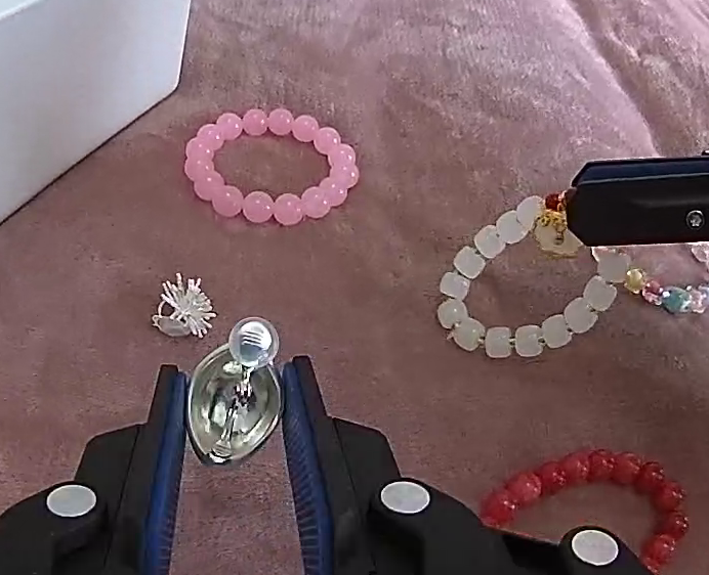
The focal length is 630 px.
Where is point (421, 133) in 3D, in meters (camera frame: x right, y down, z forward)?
(0.033, -0.071, 0.289)

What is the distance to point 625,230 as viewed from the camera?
0.17m

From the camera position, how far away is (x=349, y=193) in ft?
0.84

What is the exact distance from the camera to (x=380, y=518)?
80 mm

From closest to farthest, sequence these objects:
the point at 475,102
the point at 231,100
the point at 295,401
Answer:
the point at 295,401 < the point at 231,100 < the point at 475,102

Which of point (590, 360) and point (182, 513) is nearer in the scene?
point (182, 513)

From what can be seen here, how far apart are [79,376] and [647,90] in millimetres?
366

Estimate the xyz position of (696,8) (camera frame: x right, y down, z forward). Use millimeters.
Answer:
(348, -252, 506)

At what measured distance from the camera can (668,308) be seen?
9.28 inches

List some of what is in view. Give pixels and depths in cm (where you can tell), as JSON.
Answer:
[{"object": "pink bead bracelet", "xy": [272, 179]}, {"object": "red bead bracelet", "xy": [592, 496]}, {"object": "silver pearl brooch", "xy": [234, 409], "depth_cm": 11.6}, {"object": "silver spiky brooch", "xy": [188, 312], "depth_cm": 19.6}]

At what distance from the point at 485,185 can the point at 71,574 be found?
23.6 cm

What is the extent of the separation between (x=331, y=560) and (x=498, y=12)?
1.251 feet

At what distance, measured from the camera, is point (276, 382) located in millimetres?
122

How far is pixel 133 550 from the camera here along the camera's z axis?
0.07 m

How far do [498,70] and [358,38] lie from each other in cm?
8.1

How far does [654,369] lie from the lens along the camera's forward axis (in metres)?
0.22

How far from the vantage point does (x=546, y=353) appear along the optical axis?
0.715ft

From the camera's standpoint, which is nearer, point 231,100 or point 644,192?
point 644,192
